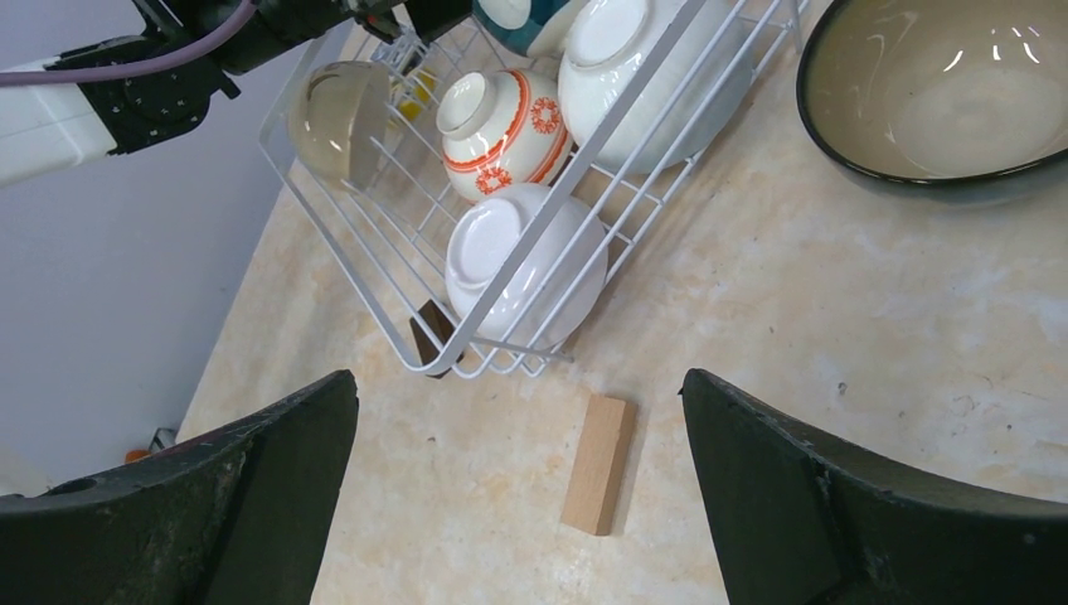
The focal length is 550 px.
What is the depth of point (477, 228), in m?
0.340
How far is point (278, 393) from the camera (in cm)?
57.9
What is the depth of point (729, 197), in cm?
32.3
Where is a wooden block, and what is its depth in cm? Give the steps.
Location: (598, 466)
Opposite edges: (584, 531), (614, 400)
Size in pixels = sqrt((614 - 584)^2 + (531 - 400)^2) = 134 px
True size: about 7.4 cm
Depth = focal length * true size / size in pixels = 550 * 7.4 / 134 = 30.4 cm
